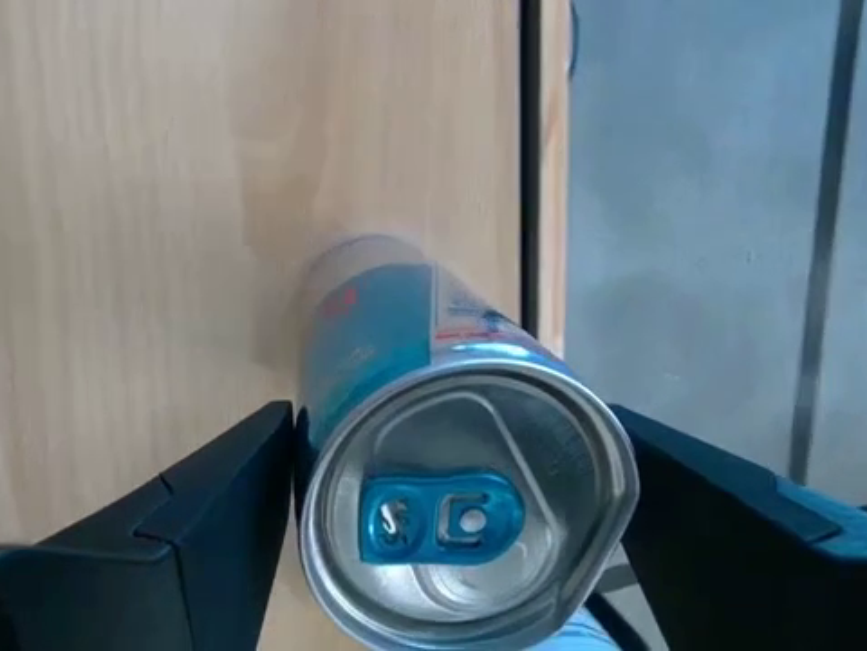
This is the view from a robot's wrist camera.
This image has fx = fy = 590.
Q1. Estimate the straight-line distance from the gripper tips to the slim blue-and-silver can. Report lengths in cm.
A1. The gap is 2.8 cm.

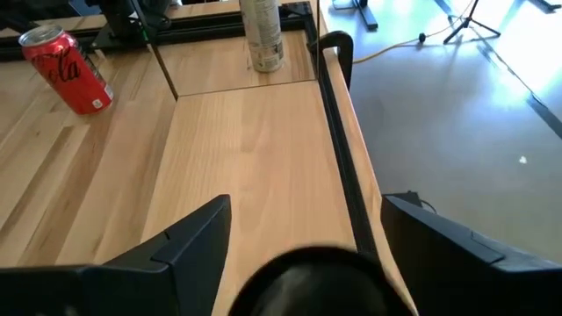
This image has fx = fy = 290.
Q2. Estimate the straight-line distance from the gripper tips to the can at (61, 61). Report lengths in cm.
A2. The gap is 44.9 cm.

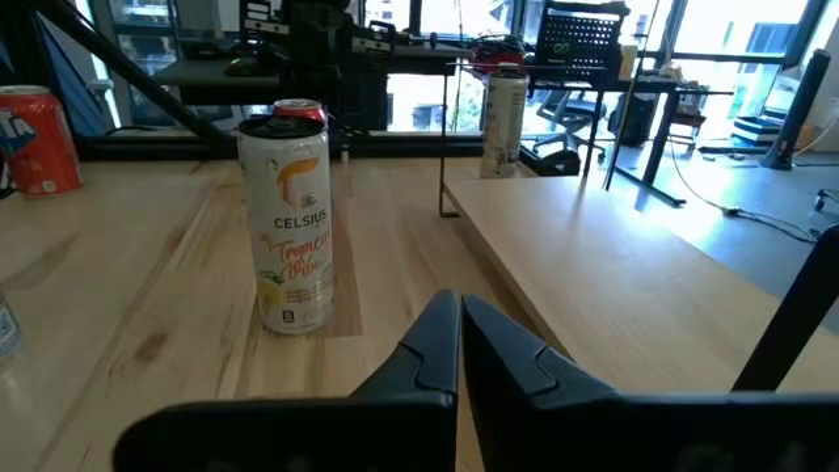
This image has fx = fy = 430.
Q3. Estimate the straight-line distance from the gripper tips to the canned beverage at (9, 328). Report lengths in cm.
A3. The gap is 35.5 cm.

